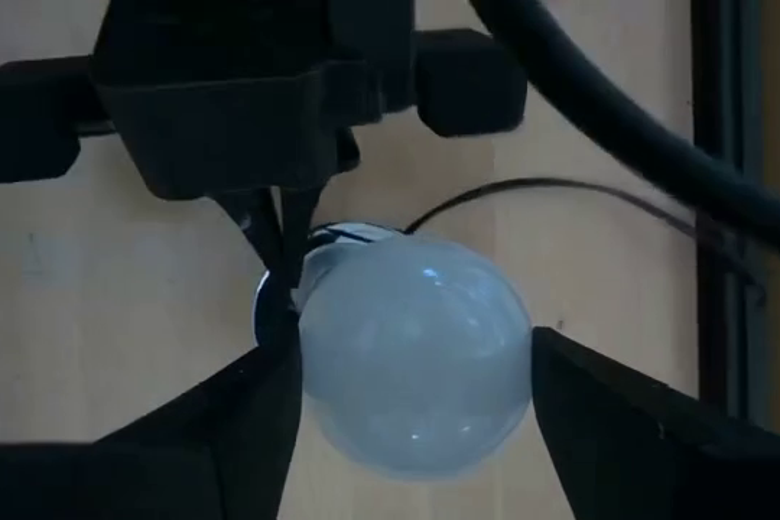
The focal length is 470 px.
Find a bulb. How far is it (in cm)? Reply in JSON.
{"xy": [418, 330], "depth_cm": 10.8}
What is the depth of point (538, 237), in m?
0.265
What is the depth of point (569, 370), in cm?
8.5
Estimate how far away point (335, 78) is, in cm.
10.1
